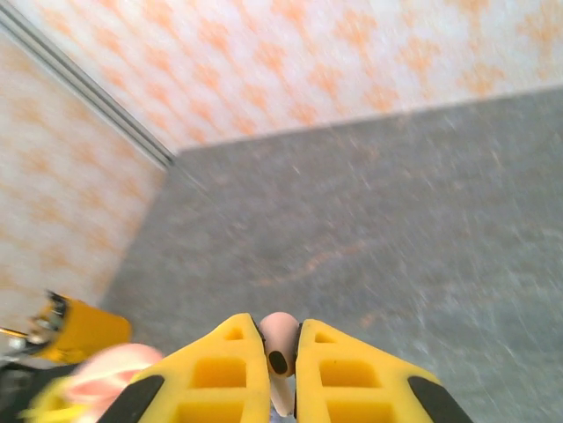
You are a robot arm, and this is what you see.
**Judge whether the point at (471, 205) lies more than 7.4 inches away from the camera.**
yes

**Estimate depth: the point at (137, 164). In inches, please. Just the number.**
33.3

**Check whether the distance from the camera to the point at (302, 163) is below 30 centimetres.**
no

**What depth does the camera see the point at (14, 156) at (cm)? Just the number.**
63.3

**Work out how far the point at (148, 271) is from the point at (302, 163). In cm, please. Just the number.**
35.8

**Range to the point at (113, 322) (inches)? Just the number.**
22.5

